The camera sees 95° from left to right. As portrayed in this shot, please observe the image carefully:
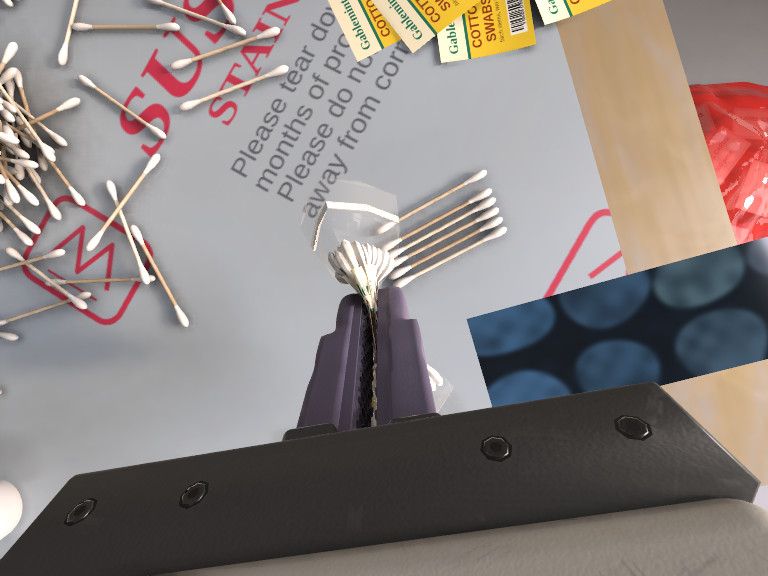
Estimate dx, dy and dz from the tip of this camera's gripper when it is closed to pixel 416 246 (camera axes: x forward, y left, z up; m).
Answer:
(0.059, -0.023, 0.034)

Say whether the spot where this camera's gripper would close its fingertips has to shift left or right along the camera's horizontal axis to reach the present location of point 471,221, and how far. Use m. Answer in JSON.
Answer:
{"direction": "right", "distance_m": 0.055}

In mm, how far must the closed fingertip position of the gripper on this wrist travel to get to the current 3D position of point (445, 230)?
83

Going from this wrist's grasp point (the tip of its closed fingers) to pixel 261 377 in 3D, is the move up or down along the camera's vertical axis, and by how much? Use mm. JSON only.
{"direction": "down", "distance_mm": 45}

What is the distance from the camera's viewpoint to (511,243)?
0.207m

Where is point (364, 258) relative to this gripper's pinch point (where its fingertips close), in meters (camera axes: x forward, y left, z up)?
(-0.018, 0.004, 0.021)

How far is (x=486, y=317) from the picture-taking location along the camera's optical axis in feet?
0.677

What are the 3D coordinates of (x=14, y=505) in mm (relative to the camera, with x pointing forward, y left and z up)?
(221, 231, -136)

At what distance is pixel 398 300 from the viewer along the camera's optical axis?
0.440 feet

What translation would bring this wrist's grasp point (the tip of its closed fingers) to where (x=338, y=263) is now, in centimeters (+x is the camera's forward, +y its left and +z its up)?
(-1.9, 1.4, 1.9)

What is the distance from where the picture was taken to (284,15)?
22.4cm

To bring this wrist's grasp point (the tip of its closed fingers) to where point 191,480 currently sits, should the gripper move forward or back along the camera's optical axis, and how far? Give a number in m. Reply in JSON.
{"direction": "back", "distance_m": 0.090}

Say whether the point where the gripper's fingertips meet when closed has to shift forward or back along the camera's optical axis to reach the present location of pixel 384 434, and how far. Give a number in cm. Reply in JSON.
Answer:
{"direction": "back", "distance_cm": 9.0}

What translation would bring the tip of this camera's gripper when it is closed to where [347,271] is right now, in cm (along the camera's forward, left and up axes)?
(-1.9, 1.0, 1.6)

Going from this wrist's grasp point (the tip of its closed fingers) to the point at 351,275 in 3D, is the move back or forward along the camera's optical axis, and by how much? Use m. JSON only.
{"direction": "back", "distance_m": 0.019}

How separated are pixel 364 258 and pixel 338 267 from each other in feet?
0.034

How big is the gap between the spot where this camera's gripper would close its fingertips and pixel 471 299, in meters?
0.078

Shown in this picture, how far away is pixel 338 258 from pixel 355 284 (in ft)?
0.038

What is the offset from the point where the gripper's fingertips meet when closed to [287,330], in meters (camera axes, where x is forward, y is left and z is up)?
(0.064, 0.055, -0.016)
